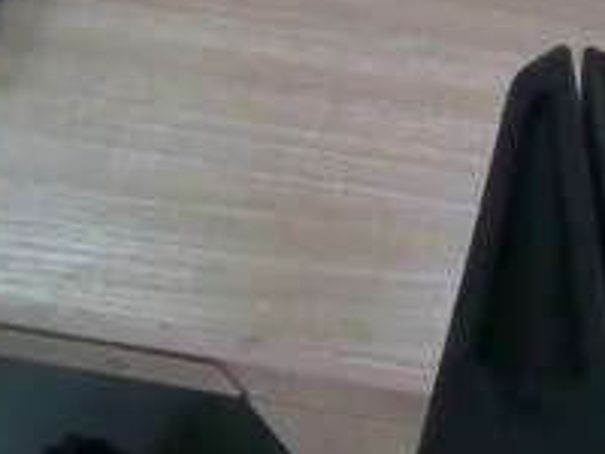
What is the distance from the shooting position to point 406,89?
0.41 m

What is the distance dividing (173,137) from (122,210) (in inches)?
1.42

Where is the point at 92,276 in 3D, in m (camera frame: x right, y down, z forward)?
(-0.076, 0.018, 0.393)

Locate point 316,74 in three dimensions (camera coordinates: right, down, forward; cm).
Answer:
(0.7, -6.4, 41.9)

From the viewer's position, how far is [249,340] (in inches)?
14.82

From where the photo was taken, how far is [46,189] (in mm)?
412

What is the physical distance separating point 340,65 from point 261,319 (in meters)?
0.11

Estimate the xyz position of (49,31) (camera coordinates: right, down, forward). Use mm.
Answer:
(-106, -85, 446)

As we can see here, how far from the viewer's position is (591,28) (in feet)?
1.35

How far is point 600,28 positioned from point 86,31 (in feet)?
0.73

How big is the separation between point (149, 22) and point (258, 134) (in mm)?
76

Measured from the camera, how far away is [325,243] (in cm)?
38.6

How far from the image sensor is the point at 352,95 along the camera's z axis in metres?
0.41

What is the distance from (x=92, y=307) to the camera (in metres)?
0.39

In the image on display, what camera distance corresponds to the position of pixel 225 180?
15.87 inches

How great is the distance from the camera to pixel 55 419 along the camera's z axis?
1.11m
